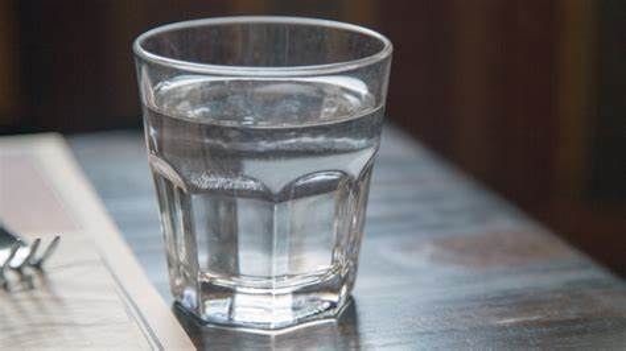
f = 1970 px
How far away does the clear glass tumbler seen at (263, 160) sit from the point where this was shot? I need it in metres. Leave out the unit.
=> 0.64
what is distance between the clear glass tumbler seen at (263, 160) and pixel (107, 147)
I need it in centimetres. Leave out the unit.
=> 21
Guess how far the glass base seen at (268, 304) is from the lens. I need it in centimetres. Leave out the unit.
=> 65
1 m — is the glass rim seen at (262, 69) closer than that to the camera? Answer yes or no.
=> yes
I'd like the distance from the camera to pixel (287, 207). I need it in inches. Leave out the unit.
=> 26
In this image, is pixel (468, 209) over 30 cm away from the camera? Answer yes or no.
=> yes
